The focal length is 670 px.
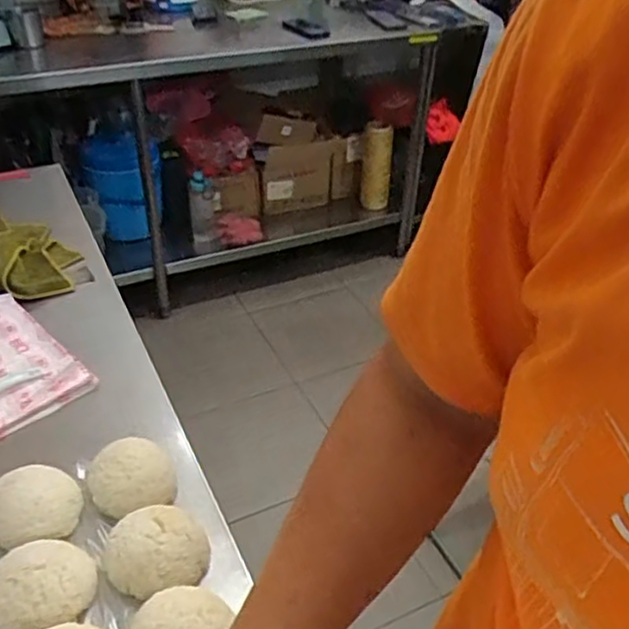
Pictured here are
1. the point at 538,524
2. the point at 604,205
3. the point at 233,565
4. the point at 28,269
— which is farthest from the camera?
the point at 28,269

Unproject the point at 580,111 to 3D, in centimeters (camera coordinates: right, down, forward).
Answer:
(9.6, -7.3, 24.6)

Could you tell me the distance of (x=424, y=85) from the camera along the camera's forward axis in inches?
87.10

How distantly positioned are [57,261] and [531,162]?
2.979 ft

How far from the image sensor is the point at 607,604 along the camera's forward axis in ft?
0.765

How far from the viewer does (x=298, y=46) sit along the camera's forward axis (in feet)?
6.469

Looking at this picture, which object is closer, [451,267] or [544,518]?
[544,518]

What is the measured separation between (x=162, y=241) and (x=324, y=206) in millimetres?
602

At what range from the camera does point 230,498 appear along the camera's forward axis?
163.8 cm

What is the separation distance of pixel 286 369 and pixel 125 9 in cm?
113.6

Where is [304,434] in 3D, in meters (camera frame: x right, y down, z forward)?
(-0.029, 0.330, 1.838)

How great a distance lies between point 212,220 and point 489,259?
6.460 feet

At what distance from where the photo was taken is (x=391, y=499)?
0.456m

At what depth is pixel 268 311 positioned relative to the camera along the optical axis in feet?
7.497

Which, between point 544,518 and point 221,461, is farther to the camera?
point 221,461

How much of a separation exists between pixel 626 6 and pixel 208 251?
204.3 cm

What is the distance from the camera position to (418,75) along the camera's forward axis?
2207 mm

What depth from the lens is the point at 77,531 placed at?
67.4 cm

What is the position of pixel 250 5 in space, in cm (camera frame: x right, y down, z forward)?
(-20.3, -98.1, 217.6)

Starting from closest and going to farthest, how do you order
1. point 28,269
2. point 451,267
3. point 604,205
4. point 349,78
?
point 604,205, point 451,267, point 28,269, point 349,78

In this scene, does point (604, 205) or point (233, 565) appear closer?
point (604, 205)

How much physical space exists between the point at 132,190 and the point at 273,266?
533 mm

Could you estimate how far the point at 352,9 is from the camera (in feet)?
7.350
